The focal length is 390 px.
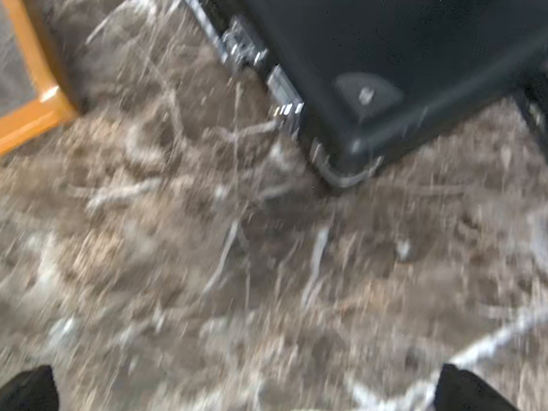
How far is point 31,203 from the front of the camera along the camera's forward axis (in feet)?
0.787

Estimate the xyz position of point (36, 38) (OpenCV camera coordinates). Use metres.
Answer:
(-0.149, -0.097, 0.224)

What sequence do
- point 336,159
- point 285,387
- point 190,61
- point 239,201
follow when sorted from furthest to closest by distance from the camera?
point 190,61
point 239,201
point 285,387
point 336,159

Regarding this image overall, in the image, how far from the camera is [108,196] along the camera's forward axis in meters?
0.242

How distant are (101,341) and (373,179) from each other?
18.2cm

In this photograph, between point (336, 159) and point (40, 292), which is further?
point (40, 292)

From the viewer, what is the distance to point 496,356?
22.6 centimetres

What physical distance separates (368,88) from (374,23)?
38 mm

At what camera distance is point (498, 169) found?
24.9 cm

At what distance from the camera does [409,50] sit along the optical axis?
198 mm

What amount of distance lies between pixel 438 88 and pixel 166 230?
16.6 cm

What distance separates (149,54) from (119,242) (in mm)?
125

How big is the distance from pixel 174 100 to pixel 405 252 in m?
0.170

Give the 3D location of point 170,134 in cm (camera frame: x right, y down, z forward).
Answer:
(-6.9, -4.4, 25.2)

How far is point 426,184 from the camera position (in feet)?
0.809

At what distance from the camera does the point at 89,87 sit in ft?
0.849

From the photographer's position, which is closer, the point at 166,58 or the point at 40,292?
the point at 40,292

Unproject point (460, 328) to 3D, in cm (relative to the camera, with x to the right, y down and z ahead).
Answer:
(9.9, 6.0, 22.9)

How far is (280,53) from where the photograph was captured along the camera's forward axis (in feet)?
0.659

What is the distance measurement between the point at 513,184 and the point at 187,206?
0.640 feet

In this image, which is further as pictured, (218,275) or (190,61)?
(190,61)

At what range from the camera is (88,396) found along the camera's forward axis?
0.218m

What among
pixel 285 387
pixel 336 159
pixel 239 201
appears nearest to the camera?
pixel 336 159
